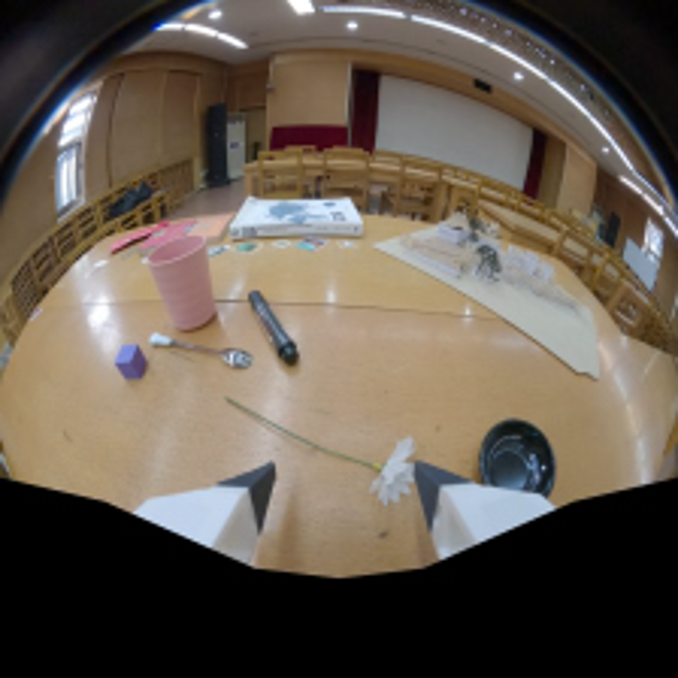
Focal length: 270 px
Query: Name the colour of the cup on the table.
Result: Pink
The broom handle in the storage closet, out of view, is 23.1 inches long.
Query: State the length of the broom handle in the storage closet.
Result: 23.1 inches
Query: Depth-wise, how much farther is the book at (x=298, y=216) than the spot at (x=506, y=289)? I need it in mm. Number only.
Result: 93
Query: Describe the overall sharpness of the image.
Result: Slightly soft and low-resolution
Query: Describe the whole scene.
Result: A fisheye view shows a wooden table in a large hall, with several everyday items spread across it and two gripper fingers at the bottom edge. Rows of wooden furniture stand behind the table. A large white screen is on the far wall, with strips of lights overhead.
